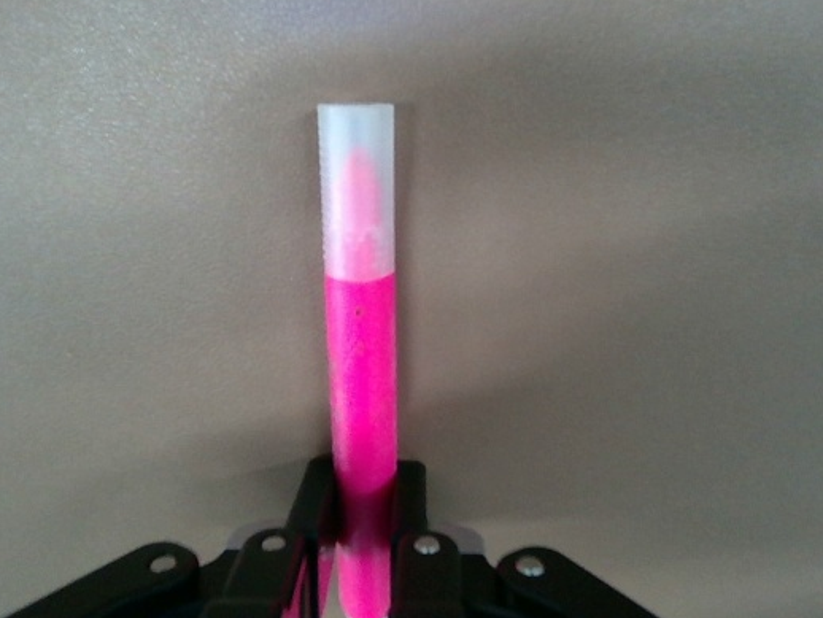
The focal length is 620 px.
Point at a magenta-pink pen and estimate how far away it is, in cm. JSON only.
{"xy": [355, 132], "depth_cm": 11.7}
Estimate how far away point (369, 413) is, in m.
0.14
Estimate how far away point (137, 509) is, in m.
0.16
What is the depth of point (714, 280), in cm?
14.0
